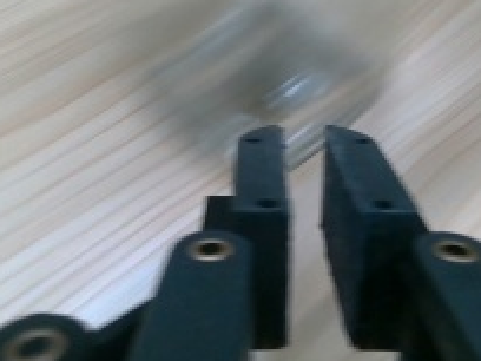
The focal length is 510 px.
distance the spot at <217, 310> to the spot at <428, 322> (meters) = 0.028
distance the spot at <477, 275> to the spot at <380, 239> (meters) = 0.016
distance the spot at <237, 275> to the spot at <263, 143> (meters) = 0.049
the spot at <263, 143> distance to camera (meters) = 0.113
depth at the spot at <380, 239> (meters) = 0.080
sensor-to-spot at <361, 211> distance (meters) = 0.080
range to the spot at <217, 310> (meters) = 0.063
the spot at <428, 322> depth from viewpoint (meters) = 0.067
